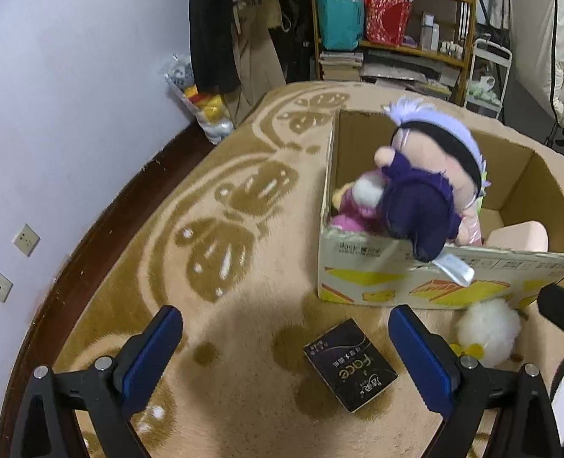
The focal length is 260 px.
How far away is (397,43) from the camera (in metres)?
0.81

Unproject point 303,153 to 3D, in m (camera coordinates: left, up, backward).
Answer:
(-0.031, 0.110, -0.363)

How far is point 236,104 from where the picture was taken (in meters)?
1.06

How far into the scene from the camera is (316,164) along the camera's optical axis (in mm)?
340

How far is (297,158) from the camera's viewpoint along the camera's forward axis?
0.36 metres

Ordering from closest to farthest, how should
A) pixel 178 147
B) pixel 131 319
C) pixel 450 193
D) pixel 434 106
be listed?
pixel 450 193, pixel 131 319, pixel 434 106, pixel 178 147

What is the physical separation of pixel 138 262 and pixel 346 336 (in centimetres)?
24.9

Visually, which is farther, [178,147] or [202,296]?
[178,147]

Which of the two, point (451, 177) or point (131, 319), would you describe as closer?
point (451, 177)

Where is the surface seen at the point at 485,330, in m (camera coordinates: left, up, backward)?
(-0.165, -0.082, -0.150)

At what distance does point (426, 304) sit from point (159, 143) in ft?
4.00

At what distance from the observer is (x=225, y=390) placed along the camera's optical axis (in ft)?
0.58

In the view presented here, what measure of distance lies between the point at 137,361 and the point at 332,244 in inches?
4.48

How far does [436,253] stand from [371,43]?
1134mm

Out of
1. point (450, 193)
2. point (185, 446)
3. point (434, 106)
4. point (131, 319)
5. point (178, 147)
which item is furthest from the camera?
point (178, 147)

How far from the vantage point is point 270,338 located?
0.21m

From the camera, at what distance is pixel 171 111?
1.05 meters

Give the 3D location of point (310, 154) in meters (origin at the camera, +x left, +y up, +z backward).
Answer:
(-0.040, 0.107, -0.357)

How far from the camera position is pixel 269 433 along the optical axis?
0.15 meters

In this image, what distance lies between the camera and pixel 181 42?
2.937ft

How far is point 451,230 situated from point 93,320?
35.2 centimetres

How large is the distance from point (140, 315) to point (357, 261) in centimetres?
22.6
